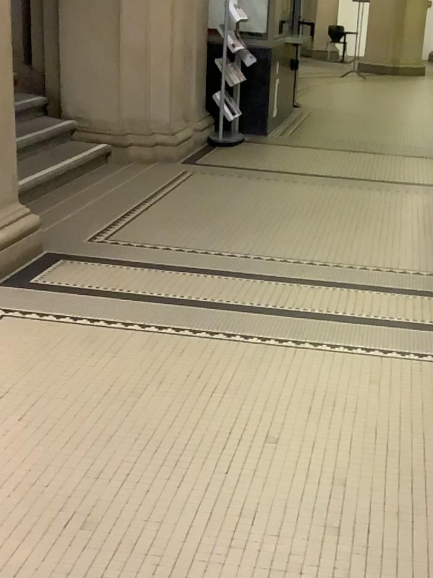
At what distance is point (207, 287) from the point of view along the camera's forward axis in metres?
5.00

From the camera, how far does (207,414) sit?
11.6 ft

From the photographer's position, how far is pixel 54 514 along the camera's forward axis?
9.23 ft

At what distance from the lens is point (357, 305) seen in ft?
15.8

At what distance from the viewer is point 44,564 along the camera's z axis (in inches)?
101

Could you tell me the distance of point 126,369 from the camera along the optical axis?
3.92 m

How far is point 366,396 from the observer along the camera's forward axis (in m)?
3.74

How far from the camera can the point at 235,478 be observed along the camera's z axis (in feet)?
10.1

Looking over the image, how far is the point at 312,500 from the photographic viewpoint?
2.95m
